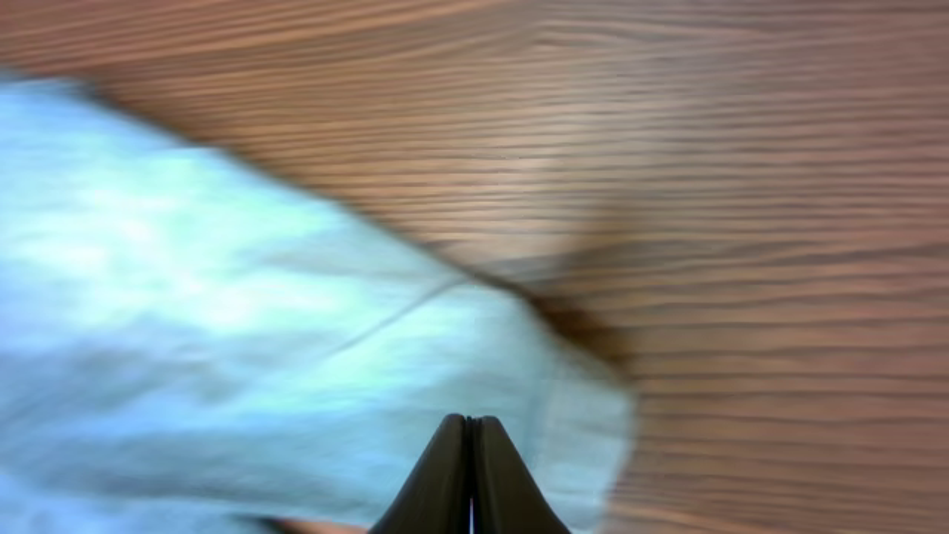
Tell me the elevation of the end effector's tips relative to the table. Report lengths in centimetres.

about 12.5 cm

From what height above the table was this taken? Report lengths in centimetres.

about 21.1 cm

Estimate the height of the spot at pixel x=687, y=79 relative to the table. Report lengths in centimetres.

about 0.0 cm

